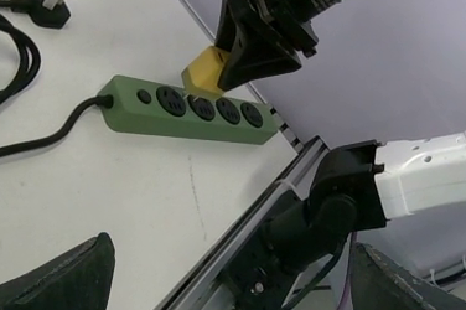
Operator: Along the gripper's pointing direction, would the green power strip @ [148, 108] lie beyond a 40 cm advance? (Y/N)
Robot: N
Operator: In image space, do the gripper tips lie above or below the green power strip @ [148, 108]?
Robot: Below
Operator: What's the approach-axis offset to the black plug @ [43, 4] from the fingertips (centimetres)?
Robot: 33.7 cm
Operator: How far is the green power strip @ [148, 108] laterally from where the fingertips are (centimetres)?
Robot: Left 9.5 cm
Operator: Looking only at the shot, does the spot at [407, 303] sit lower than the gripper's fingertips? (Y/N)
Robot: Y
